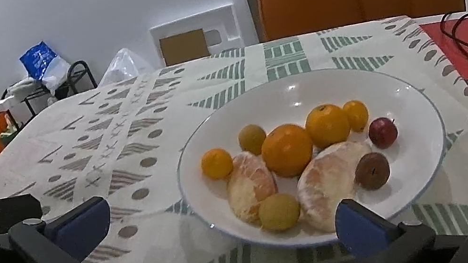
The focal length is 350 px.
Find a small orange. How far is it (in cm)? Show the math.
Pixel: (287, 146)
Edges: (272, 170), (302, 128)
Apparent size = sqrt((302 - 272)^2 + (170 - 128)^2) = 52 px
Real size ≈ 4.0 cm
Depth = focal length * real size / apparent size = 350 * 4.0 / 52 = 26.9 cm
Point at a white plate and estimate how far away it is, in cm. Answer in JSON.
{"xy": [282, 101], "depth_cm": 33.3}
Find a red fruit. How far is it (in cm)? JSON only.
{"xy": [382, 131], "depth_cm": 25.3}
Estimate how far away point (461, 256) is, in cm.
6.2
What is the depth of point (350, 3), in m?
0.720
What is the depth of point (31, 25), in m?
1.870
